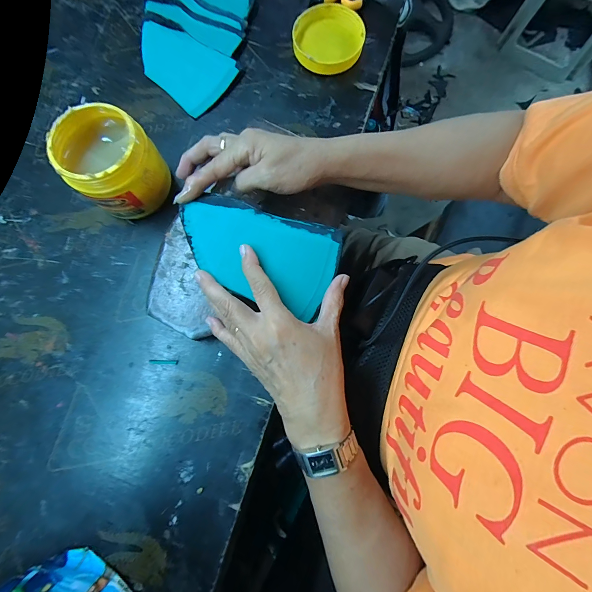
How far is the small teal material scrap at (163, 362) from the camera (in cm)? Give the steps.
Endpoints: (148, 361), (178, 362)
True size ≈ 3.3 cm
Size in the image = √((178 − 148)² + (362 − 361)²) = 30 px
Focal length ≈ 300 px
Depth = focal length × true size ÷ size in the image = 300 × 3.3 ÷ 30 = 33.0 cm
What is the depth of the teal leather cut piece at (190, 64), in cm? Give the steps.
Endpoints: (142, 29), (234, 79)
True size ≈ 14.5 cm
Size in the image = √((234 − 142)² + (79 − 29)²) = 105 px
Depth = focal length × true size ÷ size in the image = 300 × 14.5 ÷ 105 = 41.4 cm
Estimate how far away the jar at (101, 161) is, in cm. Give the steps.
Endpoints: (62, 113), (157, 209)
True size ≈ 15.4 cm
Size in the image = √((157 − 62)² + (209 − 113)²) = 135 px
Depth = focal length × true size ÷ size in the image = 300 × 15.4 ÷ 135 = 34.2 cm
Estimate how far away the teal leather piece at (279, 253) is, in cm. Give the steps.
Endpoints: (179, 214), (338, 262)
True size ≈ 16.0 cm
Size in the image = √((338 − 179)² + (262 − 214)²) = 166 px
Depth = focal length × true size ÷ size in the image = 300 × 16.0 ÷ 166 = 28.9 cm
